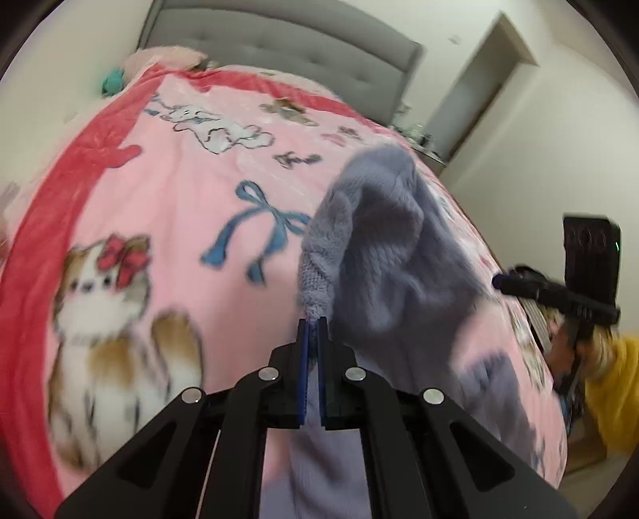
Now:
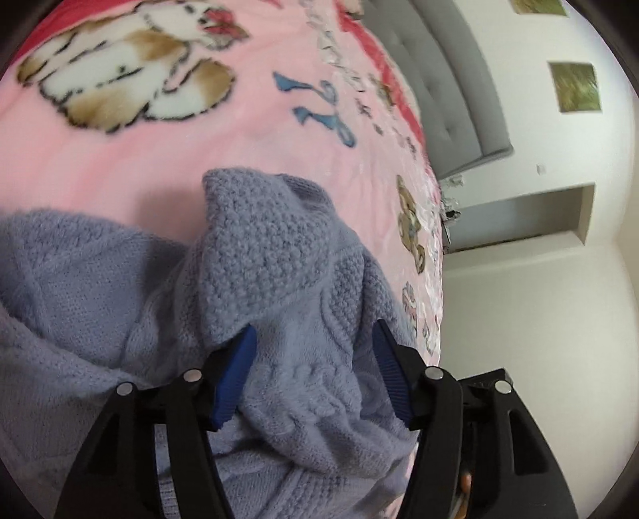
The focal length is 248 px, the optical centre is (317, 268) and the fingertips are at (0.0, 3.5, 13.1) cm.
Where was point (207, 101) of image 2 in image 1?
[196, 369]
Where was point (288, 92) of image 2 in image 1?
[226, 257]
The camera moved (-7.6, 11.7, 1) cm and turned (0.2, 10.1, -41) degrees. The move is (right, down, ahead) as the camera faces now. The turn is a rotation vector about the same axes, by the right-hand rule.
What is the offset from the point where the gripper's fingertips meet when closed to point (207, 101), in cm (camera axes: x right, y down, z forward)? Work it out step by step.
Match in image 1: (196, 369)
Lens distortion: too large to triangulate
Depth by eye ≈ 14.5 cm
Right of the camera ≈ -8.6 cm
Down from the camera ≈ -13.0 cm
Offset = (right, down, depth) − fingertips = (-8.6, -13.0, 14.5) − (0.0, 3.5, 13.1) = (-8.6, -16.5, 1.4) cm
If I closed now, would that point be between the fingertips? no
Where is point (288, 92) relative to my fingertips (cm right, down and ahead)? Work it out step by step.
Match in image 1: (226, 257)
Lens distortion: too large to triangulate
Depth by eye ≈ 23.2 cm
Right of the camera ≈ -3.3 cm
Down from the camera ≈ -20.6 cm
Offset = (right, down, depth) − fingertips = (-3.3, -20.6, 23.2) − (0.0, 3.5, 13.1) = (-3.3, -24.1, 10.1) cm
If I closed now, would that point be between the fingertips? no
